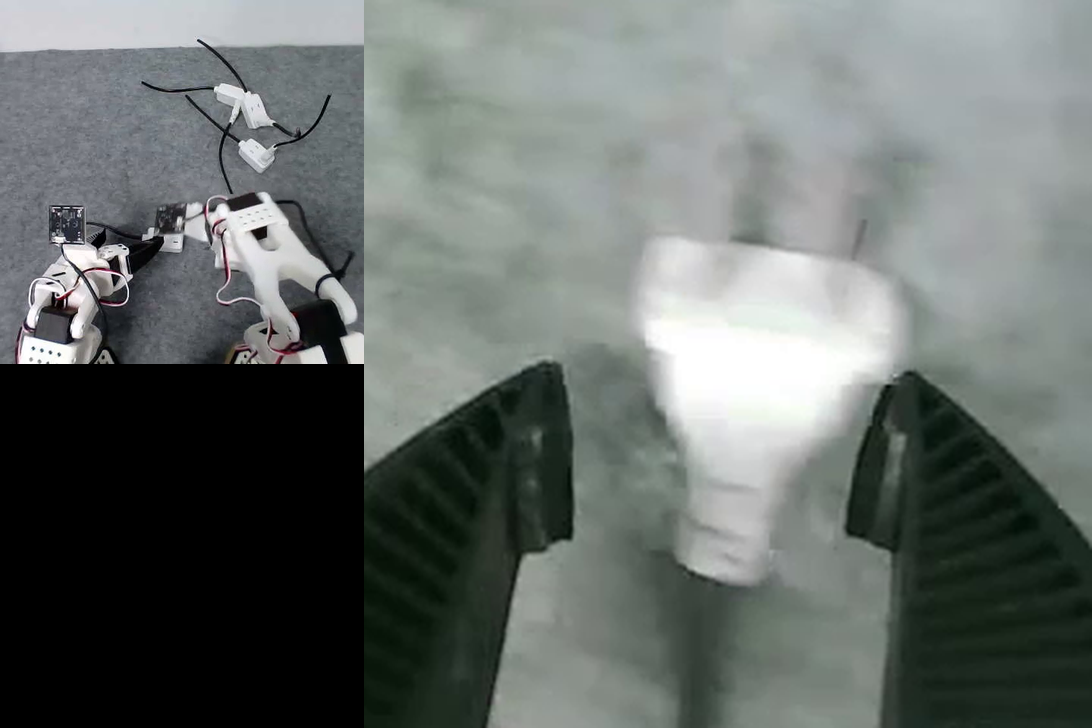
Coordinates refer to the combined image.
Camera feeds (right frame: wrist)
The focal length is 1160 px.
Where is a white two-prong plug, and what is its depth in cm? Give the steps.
Pixel: (762, 360)
Opposite edges: (739, 585), (781, 250)
Size in the image = √((781 − 739)² + (585 − 250)²) = 338 px
Actual size ≈ 3.4 cm
Depth = focal length × actual size ÷ size in the image = 1160 × 3.4 ÷ 338 = 11.7 cm
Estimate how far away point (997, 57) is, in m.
0.11
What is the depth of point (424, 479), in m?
0.11
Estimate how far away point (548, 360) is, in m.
0.12
